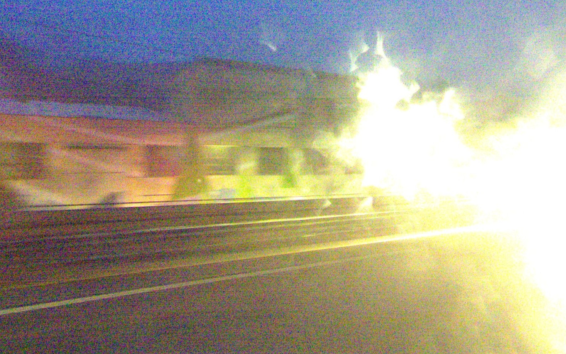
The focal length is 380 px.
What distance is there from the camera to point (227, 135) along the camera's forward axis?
33981 millimetres

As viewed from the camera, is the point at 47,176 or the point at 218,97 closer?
the point at 47,176

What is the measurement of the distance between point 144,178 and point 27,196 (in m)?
8.24

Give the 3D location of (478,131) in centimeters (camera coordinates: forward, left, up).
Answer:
(6684, -3375, 771)

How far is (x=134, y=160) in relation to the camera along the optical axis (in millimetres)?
30232

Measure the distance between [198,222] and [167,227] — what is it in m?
0.48

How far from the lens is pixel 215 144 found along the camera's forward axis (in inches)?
1315

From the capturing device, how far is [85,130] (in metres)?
28.3

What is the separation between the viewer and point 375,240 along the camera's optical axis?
784cm

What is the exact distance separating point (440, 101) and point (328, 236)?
184 feet

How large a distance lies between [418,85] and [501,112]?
2278cm

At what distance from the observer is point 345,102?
4010 centimetres

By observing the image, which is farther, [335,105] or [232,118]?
[335,105]

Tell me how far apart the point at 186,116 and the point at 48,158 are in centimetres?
1116

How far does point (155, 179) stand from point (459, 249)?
27.9 meters

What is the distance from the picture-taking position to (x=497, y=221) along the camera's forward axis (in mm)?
10244

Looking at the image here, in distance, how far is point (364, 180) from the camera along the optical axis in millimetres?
42096

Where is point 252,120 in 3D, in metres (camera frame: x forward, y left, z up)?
(34.96, 2.87, 5.03)

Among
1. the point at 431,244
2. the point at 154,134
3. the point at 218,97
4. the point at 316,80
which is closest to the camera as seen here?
the point at 431,244

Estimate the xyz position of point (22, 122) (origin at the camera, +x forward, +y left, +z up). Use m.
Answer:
(26.32, 18.62, 3.72)

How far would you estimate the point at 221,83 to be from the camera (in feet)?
109

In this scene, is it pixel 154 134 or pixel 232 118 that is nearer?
pixel 154 134

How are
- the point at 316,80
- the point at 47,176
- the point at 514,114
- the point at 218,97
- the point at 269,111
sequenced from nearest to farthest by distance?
the point at 47,176 < the point at 218,97 < the point at 269,111 < the point at 316,80 < the point at 514,114
